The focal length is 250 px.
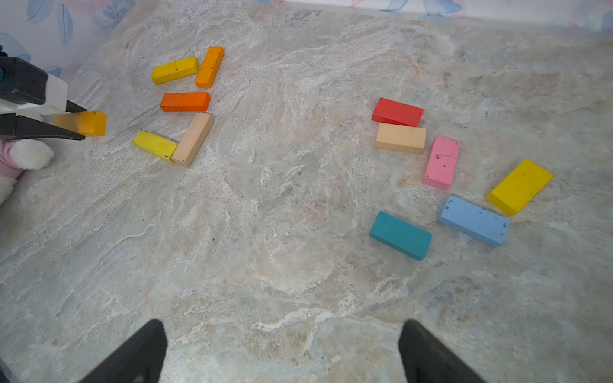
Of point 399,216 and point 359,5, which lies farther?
point 359,5

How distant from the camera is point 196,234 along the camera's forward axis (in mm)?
337

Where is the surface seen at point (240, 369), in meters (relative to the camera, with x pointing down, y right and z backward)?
(0.183, -0.074, -0.270)

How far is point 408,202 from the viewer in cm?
32.4

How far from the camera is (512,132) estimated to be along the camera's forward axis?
34.6 centimetres

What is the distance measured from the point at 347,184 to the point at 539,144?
0.237m

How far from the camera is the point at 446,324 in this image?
27.0cm

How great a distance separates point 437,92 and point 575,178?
0.596 feet

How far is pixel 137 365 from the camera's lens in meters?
0.073

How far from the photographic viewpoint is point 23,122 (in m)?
0.252

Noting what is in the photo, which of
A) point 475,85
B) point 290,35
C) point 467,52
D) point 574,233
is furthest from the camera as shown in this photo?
point 290,35

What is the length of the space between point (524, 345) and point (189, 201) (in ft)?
1.353

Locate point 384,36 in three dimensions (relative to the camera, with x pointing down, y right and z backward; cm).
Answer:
(-24.8, 13.2, -44.2)

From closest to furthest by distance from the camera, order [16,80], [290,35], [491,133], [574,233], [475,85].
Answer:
[16,80]
[574,233]
[491,133]
[475,85]
[290,35]

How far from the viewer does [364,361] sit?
263 mm

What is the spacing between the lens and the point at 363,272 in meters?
0.297

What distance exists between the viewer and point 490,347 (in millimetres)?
259

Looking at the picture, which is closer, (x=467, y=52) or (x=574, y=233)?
(x=574, y=233)

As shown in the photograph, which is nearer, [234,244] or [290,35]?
[234,244]

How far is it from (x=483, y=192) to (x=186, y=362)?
39.7 cm

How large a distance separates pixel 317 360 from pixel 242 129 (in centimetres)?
31.6

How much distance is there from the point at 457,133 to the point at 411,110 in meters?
0.067

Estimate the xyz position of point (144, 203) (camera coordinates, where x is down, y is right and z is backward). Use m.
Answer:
(0.018, -0.252, -0.366)
